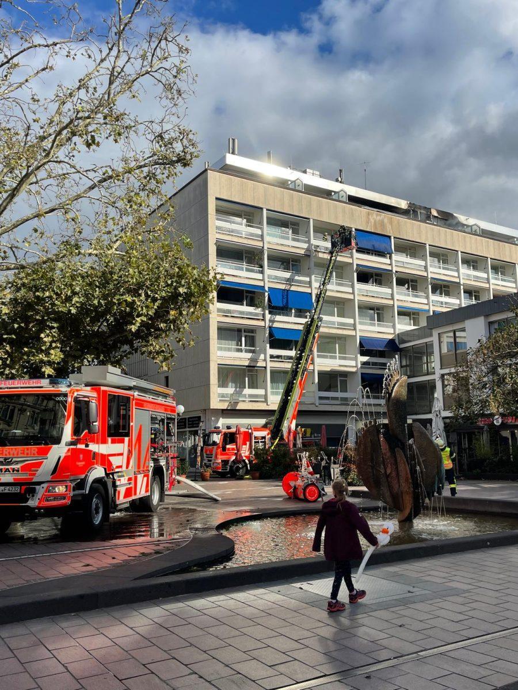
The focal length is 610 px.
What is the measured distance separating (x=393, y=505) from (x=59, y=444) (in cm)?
625

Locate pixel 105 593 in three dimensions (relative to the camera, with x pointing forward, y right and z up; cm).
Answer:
(594, -149, -241)

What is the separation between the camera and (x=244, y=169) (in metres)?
49.3

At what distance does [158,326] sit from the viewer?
18.0m

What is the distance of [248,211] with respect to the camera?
152 feet

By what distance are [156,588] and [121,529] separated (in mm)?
6064

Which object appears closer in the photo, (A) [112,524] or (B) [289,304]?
(A) [112,524]

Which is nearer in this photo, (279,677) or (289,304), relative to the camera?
(279,677)

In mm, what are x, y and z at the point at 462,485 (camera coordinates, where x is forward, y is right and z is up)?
(24891, 8258, -5688)

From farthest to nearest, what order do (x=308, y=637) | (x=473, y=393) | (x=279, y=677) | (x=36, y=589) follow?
(x=473, y=393) > (x=36, y=589) > (x=308, y=637) > (x=279, y=677)

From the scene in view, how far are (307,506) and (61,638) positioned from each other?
10.2 metres

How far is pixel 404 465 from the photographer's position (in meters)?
11.3

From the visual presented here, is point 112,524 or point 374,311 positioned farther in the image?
point 374,311

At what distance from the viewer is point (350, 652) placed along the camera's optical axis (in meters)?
4.74

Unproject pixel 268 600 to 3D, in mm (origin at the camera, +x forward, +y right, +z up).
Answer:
(6254, 97, -2609)

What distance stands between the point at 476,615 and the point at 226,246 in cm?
4040

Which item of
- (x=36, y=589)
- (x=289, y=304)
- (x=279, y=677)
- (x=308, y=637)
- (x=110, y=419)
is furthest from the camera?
(x=289, y=304)

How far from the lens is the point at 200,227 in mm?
44156

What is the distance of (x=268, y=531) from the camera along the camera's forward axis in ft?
38.9

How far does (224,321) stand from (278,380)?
20.8ft

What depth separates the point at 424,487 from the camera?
11.5 m

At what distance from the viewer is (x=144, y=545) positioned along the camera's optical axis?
9.72m

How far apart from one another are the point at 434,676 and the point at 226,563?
457 cm
